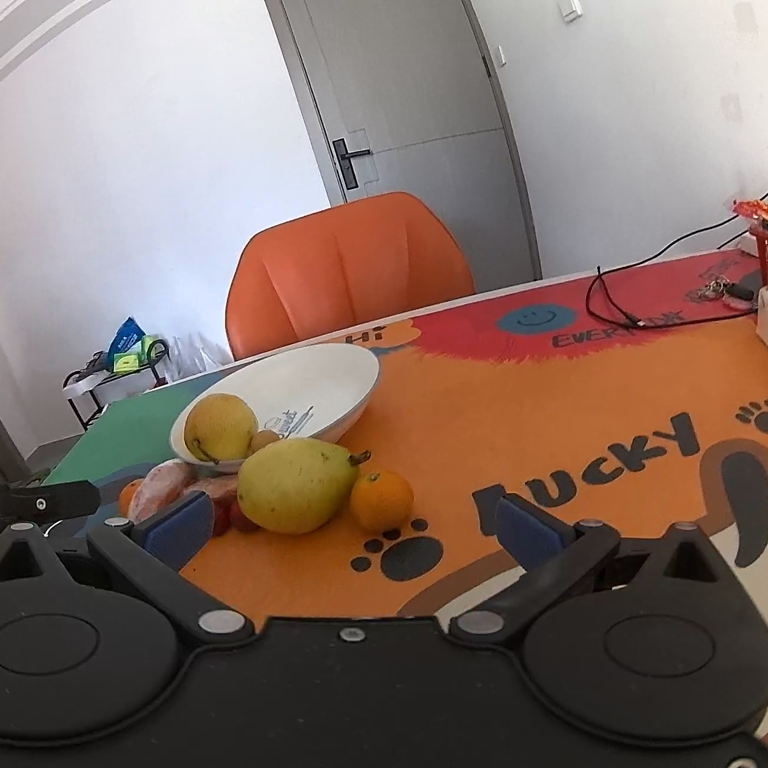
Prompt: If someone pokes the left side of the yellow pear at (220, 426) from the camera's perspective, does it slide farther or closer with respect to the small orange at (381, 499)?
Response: closer

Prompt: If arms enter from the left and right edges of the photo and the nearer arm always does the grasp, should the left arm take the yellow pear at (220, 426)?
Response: yes

